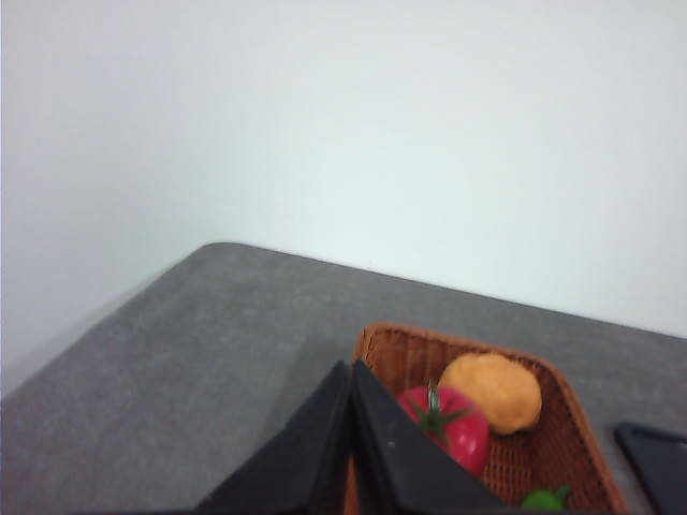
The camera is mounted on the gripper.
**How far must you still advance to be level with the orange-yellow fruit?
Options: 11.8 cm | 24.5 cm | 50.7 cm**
24.5 cm

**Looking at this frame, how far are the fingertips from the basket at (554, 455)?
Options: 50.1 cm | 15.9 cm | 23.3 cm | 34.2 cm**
34.2 cm

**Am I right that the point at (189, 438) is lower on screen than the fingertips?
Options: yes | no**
yes

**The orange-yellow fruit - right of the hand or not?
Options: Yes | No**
Yes

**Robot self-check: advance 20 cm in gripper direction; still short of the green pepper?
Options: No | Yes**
No

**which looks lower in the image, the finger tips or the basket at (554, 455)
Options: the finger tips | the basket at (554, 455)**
the basket at (554, 455)

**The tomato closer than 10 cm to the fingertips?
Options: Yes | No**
No

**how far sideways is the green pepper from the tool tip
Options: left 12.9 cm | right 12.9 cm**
right 12.9 cm

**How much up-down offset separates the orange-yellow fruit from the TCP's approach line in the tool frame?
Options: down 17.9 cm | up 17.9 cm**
down 17.9 cm

